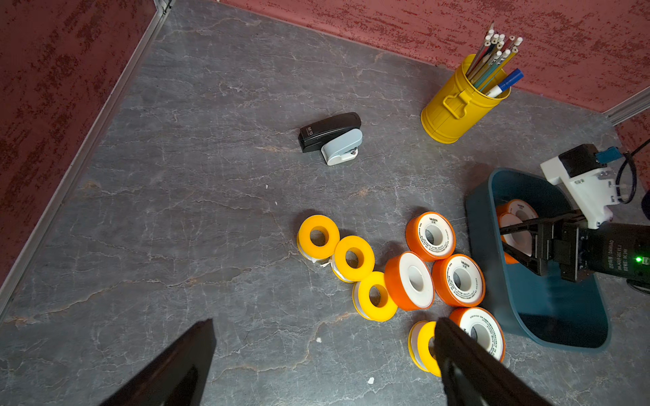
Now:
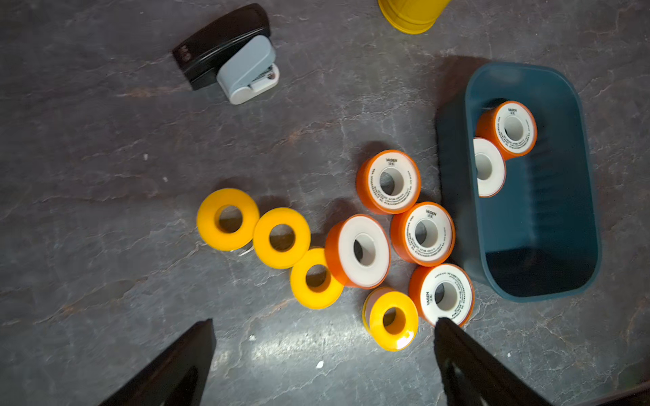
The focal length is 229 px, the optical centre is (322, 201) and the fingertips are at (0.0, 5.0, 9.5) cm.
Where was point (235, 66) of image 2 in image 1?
[337, 143]
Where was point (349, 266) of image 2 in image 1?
[406, 286]
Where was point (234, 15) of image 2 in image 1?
[342, 116]
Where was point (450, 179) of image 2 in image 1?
[478, 241]
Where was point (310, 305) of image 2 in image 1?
[371, 316]
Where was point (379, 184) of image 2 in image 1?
[424, 235]
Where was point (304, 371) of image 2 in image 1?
[357, 384]
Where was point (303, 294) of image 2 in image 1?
[366, 306]
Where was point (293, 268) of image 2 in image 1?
[360, 282]
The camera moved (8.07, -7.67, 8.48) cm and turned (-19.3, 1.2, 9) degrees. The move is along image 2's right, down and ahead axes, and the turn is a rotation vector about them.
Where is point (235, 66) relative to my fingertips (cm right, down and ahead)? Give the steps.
Match in image 1: (337, 143)
Lens distortion: small
Corrected for the turn = (337, 143) rotated by (19.3, -1.2, -9) degrees = (317, 48)
Shift in x = 317 - 235 = 82 px
Pixels from centre = 317 - 322 = -5 px
Depth = (focal length × move right - pixels from centre × move ahead) / shift = (229 × 8.07 - (-5) × 8.48) / 82 = (1848.03 - (-42.4)) / 82 = 1890.43 / 82 = 23.1 cm
Right of the camera ≈ -8.8 cm
Down from the camera ≈ -12.8 cm
Offset = (right, down, depth) - fingertips = (-8.8, -12.8, 23.1) - (0.0, 5.0, 9.5) = (-8.8, -17.8, 13.6) cm
Between the fingers? no
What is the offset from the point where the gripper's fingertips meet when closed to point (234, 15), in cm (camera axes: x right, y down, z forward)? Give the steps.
Match in image 1: (342, 116)
Lens distortion: small
Corrected for the turn = (342, 116) rotated by (19.3, -1.2, -9) degrees = (318, 9)
Shift in x = 318 - 234 = 84 px
Pixels from centre = 318 - 322 = -4 px
Depth = (focal length × move right - pixels from centre × move ahead) / shift = (229 × 8.07 - (-4) × 8.48) / 84 = (1848.03 - (-33.92)) / 84 = 1881.95 / 84 = 22.4 cm
Right of the camera ≈ -8.6 cm
Down from the camera ≈ -17.1 cm
Offset = (right, down, depth) - fingertips = (-8.6, -17.1, 22.4) - (0.0, 5.0, 9.5) = (-8.6, -22.1, 12.9) cm
Between the fingers? no
